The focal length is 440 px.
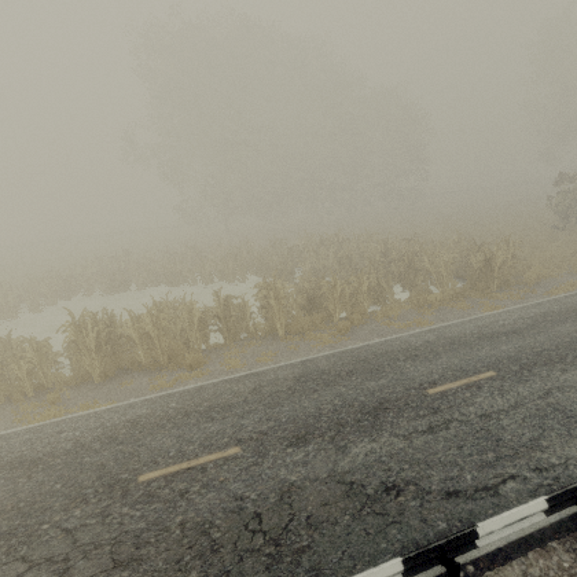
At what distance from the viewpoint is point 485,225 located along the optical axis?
103 feet

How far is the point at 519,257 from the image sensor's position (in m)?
20.7

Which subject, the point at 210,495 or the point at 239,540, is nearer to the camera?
the point at 239,540

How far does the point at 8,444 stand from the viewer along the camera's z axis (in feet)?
30.3

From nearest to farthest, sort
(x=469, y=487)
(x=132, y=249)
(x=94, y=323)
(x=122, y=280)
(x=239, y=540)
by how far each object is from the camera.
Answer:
(x=239, y=540)
(x=469, y=487)
(x=94, y=323)
(x=122, y=280)
(x=132, y=249)

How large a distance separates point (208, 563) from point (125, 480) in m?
2.62

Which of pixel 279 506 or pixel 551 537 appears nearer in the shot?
pixel 551 537

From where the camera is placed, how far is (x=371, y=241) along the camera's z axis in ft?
79.9

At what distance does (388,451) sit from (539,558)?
8.87 feet

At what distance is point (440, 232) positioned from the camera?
31111 millimetres

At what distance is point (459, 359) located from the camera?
34.0ft

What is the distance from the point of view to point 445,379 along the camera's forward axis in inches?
370

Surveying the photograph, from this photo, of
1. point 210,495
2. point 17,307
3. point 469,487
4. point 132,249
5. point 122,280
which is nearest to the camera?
point 469,487

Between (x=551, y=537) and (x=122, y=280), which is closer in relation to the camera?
(x=551, y=537)

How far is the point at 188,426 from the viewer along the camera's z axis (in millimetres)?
8872

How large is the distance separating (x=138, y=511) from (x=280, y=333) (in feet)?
27.6

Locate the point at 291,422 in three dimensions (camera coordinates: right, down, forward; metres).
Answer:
(0.08, 2.68, 8.48)

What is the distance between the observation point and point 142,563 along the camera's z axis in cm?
552
